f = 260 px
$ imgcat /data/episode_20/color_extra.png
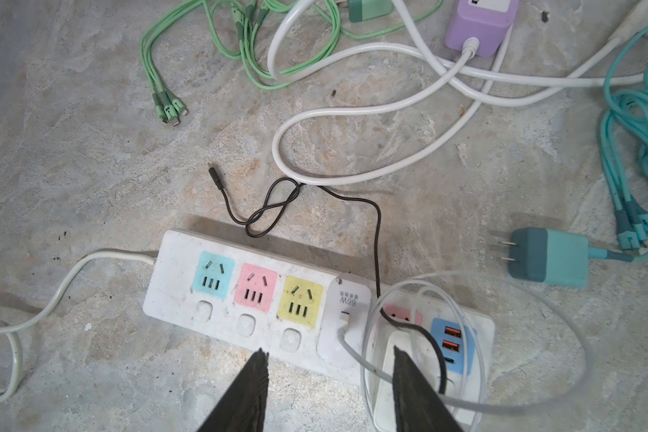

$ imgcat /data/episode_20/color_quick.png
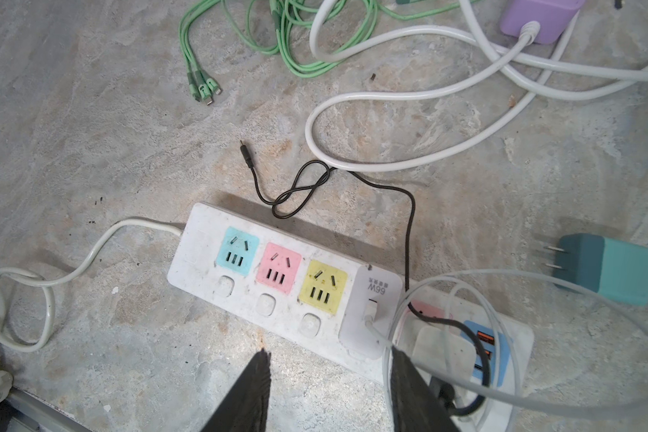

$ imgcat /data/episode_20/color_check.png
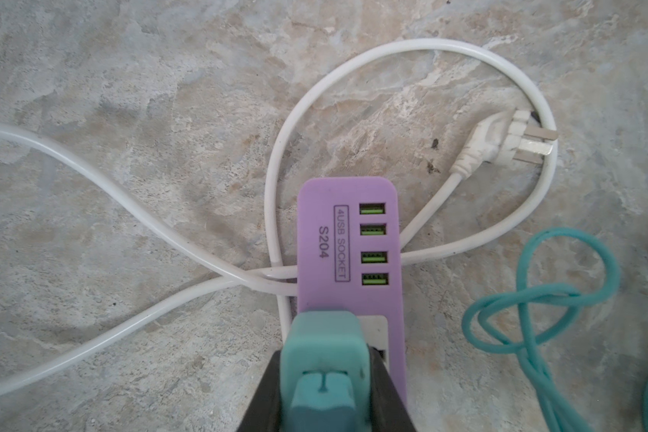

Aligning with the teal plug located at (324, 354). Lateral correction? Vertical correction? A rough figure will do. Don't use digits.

left zero centimetres / up two centimetres

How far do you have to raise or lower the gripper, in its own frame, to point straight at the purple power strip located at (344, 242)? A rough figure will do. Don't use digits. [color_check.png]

up two centimetres

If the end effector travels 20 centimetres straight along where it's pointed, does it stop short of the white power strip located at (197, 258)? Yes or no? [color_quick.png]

no

